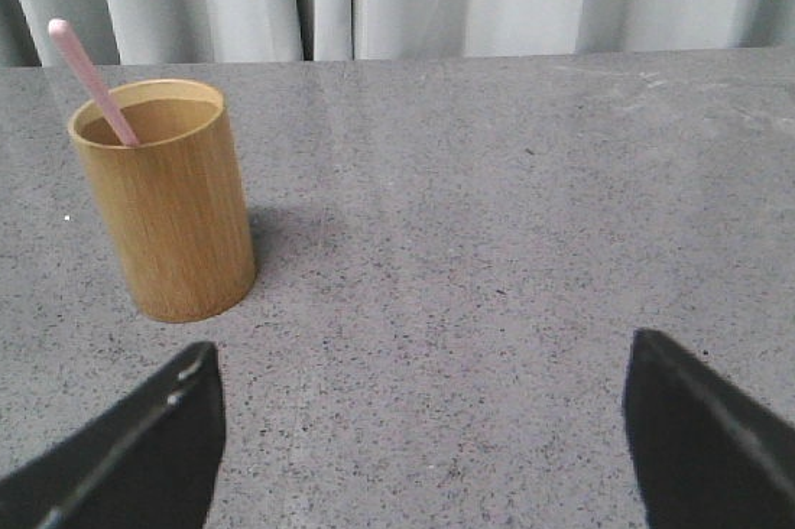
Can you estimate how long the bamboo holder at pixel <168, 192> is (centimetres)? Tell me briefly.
14.7 cm.
